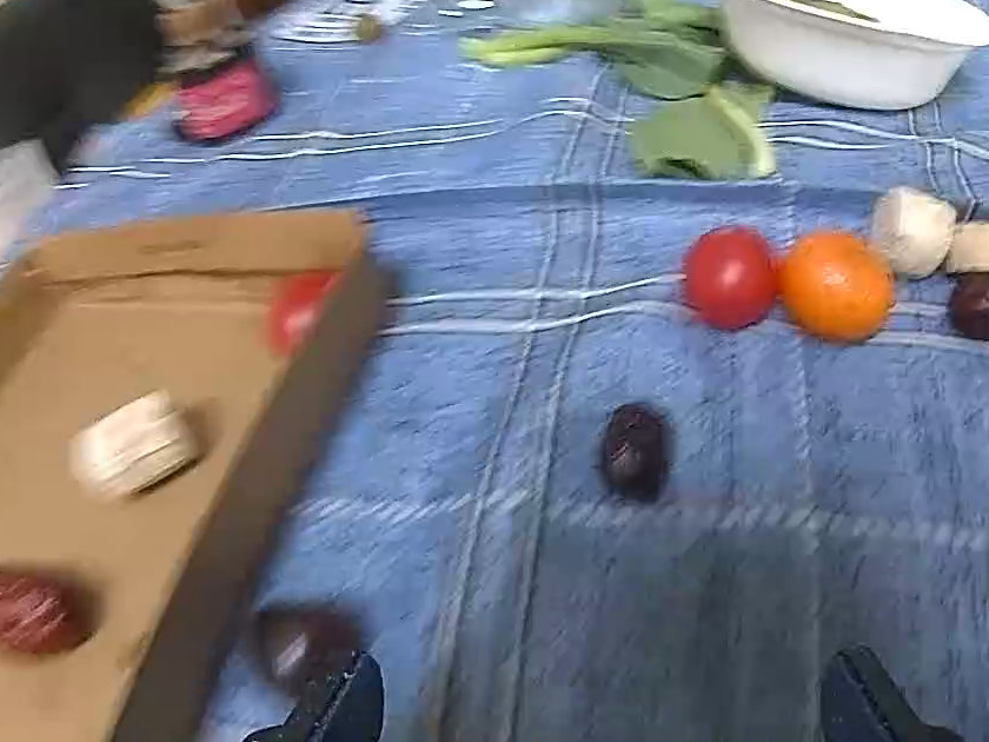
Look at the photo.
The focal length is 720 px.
Taking x as the pixel column, increasing rightward, which object would argmax over x return: the white chunk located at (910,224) or the red tomato located at (727,266)? -> the white chunk
After the wrist spins the camera 360 degrees about its viewing axis, where does the white chunk appear, left or right? -> right
